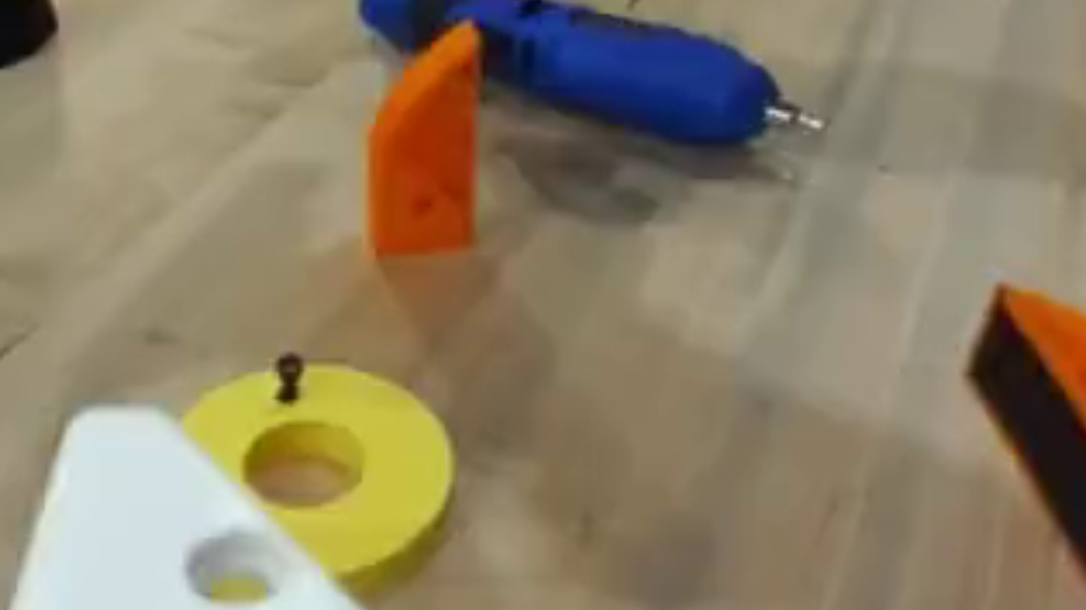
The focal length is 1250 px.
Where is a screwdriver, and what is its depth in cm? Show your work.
Location: (653, 77)
Opposite edges: (577, 113), (605, 14)
Size in pixels = √((605 − 577)² + (113 − 14)²) = 103 px
Actual size ≈ 4.5 cm
Distance = focal length × actual size ÷ size in pixels = 1250 × 4.5 ÷ 103 = 54.6 cm
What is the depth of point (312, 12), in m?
0.667
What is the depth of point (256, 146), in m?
0.556
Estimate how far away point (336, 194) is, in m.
0.524
